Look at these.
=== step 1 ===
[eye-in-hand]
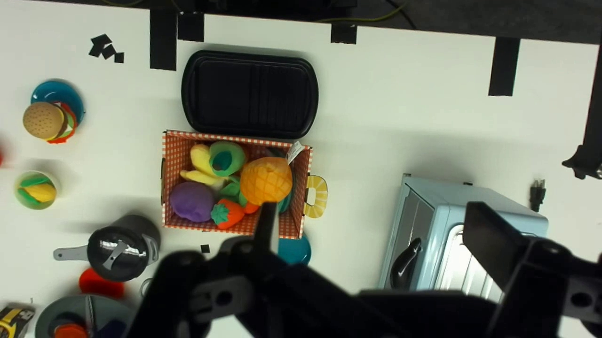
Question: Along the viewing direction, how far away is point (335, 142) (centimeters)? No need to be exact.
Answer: 72

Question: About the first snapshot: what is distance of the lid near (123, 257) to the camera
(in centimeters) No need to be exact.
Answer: 64

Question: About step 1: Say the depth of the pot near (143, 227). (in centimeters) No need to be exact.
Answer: 68

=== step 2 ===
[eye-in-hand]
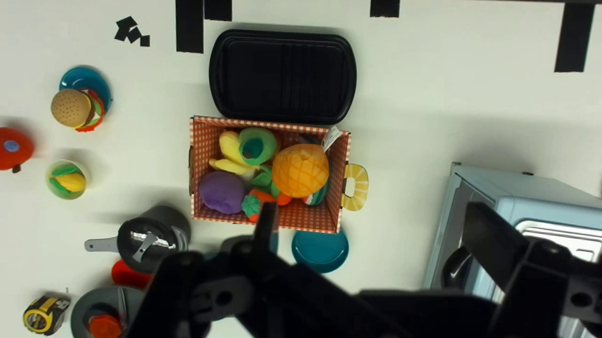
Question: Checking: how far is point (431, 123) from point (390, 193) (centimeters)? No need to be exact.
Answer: 15

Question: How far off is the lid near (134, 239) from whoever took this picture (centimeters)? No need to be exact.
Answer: 62

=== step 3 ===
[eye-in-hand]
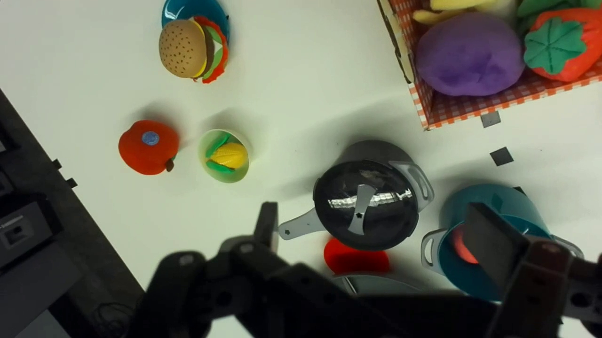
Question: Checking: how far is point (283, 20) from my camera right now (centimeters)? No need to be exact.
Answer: 40

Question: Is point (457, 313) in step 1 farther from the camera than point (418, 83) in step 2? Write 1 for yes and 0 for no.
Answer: 0

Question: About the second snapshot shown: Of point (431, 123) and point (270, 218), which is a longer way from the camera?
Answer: point (431, 123)

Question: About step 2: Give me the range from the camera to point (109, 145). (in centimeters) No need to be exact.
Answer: 67

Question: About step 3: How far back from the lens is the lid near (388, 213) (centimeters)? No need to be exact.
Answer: 36

